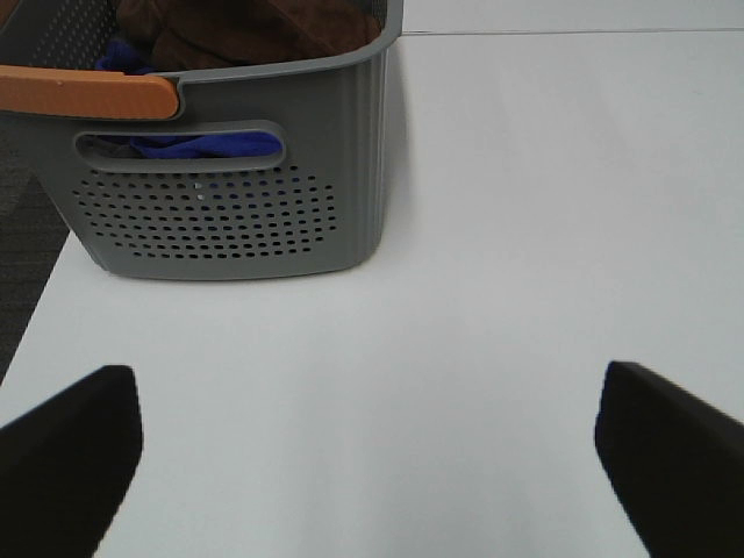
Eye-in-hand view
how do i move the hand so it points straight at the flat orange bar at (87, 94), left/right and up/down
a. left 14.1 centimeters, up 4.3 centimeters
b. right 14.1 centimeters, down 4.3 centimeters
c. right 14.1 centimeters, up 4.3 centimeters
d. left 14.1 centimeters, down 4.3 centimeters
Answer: a
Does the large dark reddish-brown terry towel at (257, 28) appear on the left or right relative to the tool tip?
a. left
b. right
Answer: a
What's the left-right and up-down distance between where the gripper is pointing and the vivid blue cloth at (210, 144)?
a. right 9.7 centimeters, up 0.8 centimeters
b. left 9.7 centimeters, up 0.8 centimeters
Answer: b
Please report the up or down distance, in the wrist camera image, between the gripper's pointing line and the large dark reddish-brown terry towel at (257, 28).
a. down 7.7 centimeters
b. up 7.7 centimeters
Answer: b
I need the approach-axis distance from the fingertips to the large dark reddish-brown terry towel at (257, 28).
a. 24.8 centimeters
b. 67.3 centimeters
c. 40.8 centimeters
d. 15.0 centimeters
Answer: c
